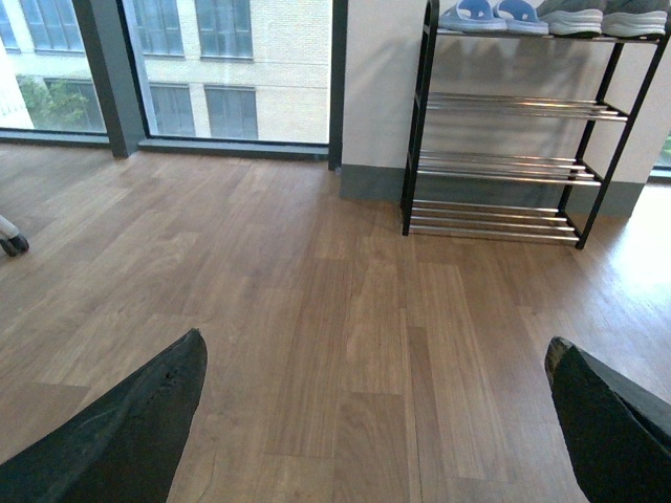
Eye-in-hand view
Operator: Checking: how far is the surface at 250,278 from the surface at 533,454 in cm?
Robot: approx. 66.1 cm
Operator: Distance of the surface at 92,36 from camera < 100 cm?
Robot: no
Operator: what depth is the surface at 371,468 at
Report lengths in cm.
Robot: approx. 59.4 cm
Operator: For this image, determine the depth of the surface at 612,62. Report lengths in cm.
Robot: approx. 105.4 cm
Operator: The surface at 594,99 is how far from the camera in cm?
Robot: approx. 110.6 cm
